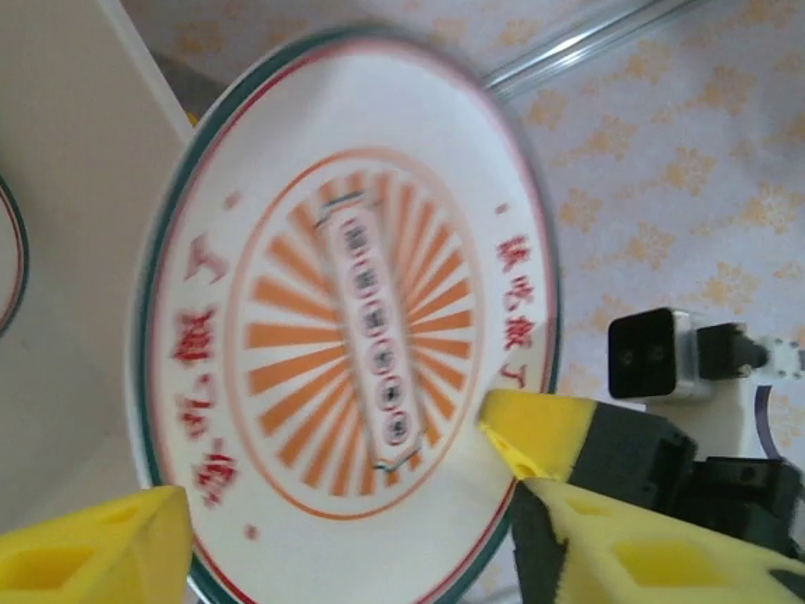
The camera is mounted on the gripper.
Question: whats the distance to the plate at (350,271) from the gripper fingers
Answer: About 2.8 in.

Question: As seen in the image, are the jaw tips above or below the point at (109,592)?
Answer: Above.

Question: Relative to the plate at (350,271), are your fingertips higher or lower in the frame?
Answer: Lower.

